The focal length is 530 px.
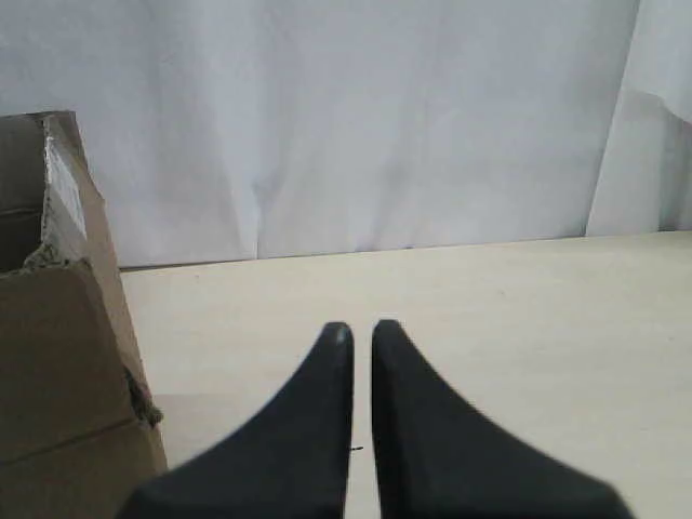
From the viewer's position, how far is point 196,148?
0.636 metres

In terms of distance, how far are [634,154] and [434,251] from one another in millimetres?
271

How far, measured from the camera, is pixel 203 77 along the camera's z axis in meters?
0.604

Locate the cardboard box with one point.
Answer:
[65, 368]

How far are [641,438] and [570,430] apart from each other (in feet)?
0.162

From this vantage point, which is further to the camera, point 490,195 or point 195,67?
point 490,195

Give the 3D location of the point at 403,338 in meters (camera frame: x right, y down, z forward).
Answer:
(0.012, 0.020, 0.107)

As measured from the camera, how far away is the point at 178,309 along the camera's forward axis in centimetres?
59.7

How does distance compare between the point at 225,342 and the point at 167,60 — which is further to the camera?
the point at 167,60

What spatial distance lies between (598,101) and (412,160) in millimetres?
228

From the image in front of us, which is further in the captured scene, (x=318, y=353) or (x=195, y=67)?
(x=195, y=67)

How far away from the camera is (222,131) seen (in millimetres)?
629

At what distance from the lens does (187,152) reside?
2.091ft

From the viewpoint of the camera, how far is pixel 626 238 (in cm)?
71.1

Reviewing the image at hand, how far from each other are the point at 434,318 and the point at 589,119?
0.317 metres

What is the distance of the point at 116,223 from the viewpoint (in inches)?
26.30

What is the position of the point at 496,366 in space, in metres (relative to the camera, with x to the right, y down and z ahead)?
(0.136, 0.114, 0.479)

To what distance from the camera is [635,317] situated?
54.1 centimetres
